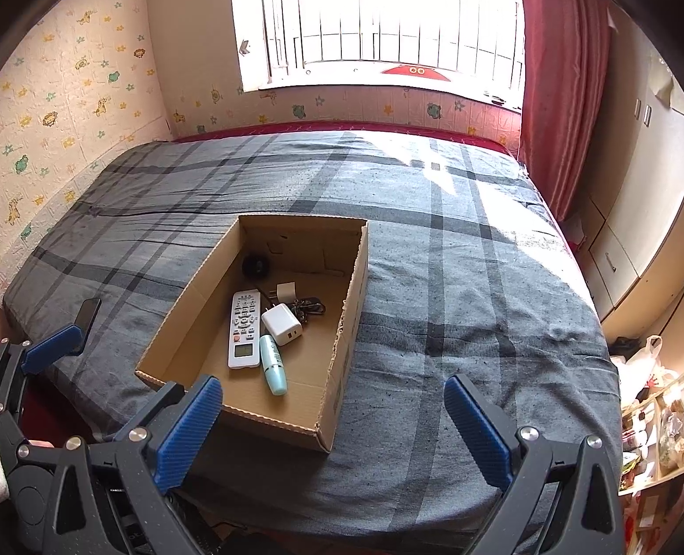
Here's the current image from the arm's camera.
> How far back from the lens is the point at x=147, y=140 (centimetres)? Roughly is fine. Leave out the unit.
123
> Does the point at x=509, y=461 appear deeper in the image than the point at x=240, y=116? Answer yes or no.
No.
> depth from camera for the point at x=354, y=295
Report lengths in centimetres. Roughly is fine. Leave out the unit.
32
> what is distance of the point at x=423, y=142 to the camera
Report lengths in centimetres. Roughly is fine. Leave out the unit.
88
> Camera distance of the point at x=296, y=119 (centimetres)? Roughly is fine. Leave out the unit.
131
